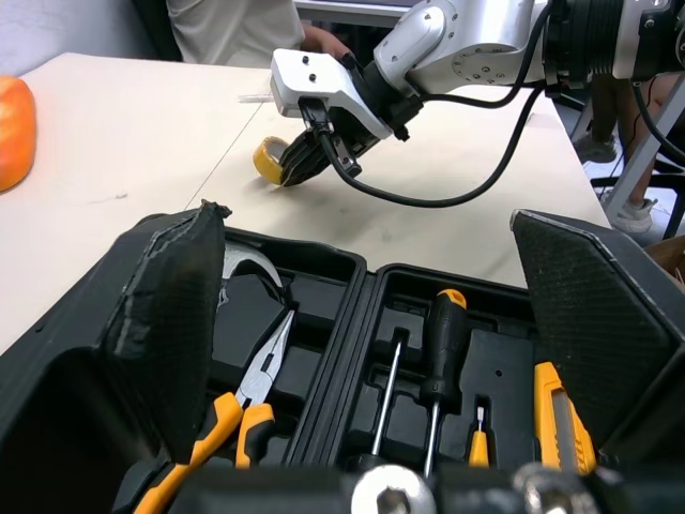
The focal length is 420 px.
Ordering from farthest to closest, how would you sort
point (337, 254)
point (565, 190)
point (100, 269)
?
point (565, 190) → point (337, 254) → point (100, 269)

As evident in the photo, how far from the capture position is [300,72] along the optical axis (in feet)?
0.982

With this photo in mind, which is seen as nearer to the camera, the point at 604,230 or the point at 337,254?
the point at 604,230

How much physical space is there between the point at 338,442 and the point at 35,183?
1.532ft

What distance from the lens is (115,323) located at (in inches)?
2.19

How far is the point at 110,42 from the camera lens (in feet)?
2.657

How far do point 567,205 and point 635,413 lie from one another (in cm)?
42.1

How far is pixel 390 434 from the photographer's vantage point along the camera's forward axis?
0.229 metres

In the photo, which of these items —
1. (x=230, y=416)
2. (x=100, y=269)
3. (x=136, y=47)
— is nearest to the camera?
(x=100, y=269)

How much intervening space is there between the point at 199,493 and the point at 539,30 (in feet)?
0.991

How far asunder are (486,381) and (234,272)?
0.612 ft

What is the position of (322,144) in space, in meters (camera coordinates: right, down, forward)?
(-0.015, -0.082, 0.309)

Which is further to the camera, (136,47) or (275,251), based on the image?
(136,47)

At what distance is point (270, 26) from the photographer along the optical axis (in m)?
0.905

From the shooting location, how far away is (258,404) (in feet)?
0.776

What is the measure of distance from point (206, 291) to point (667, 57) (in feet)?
0.989

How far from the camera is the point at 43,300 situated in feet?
1.112

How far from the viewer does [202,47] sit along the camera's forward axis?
2.948ft

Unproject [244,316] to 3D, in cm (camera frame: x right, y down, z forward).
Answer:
(-6.6, 4.0, 28.2)

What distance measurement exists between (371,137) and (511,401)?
225mm

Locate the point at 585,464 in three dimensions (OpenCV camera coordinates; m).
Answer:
(0.123, 0.105, 0.209)

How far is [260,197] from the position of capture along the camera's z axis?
435 mm

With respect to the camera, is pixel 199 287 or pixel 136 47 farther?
pixel 136 47
